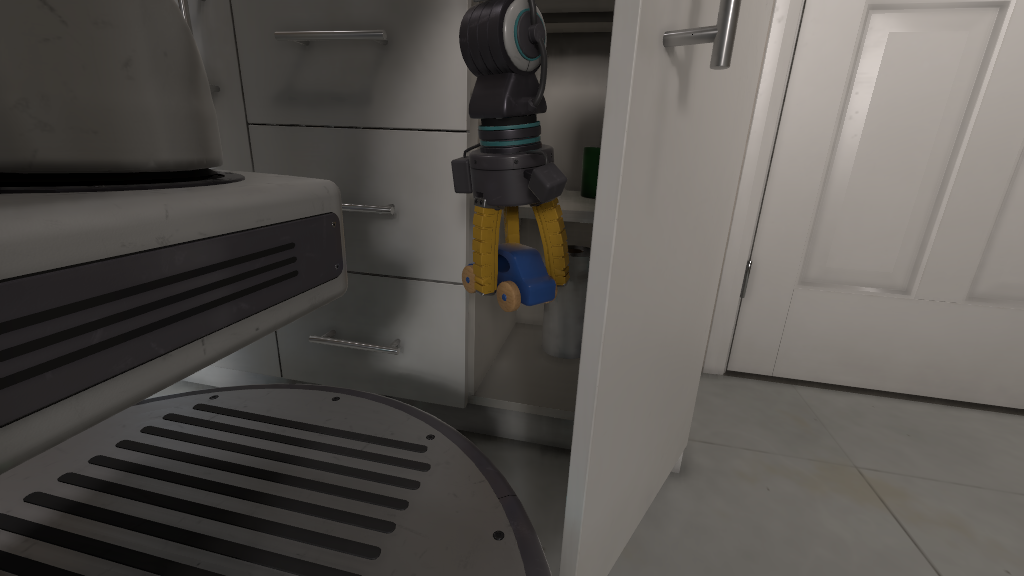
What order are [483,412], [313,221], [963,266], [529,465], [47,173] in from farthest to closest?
[963,266]
[483,412]
[529,465]
[313,221]
[47,173]

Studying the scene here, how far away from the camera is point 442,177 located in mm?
663

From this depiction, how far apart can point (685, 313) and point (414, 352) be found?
0.467m

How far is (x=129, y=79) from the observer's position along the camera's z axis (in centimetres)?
18.7

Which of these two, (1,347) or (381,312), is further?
(381,312)

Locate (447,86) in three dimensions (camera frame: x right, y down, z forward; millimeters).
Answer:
(-93, -290, 622)

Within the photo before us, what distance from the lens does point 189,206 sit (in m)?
0.181

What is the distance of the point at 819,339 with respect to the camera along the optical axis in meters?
1.027

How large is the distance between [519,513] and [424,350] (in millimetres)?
455

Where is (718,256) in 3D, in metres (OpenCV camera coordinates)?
(0.276, -0.042, 0.578)

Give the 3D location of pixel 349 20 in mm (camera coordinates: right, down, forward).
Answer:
(-235, -388, 626)

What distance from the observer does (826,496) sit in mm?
706

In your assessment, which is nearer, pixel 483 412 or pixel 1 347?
pixel 1 347

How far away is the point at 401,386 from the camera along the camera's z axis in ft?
2.607

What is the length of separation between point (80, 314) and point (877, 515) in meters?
0.952

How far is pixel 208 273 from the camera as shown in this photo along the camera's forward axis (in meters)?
0.190

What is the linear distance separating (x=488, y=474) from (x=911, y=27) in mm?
1126

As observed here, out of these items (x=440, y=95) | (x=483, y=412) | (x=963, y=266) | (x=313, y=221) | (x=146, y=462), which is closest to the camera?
(x=313, y=221)

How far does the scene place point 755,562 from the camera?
23.04 inches

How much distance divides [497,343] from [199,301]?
2.524ft

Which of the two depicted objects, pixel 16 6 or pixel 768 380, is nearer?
pixel 16 6

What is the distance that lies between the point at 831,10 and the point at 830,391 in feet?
2.701

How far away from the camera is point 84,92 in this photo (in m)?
0.175
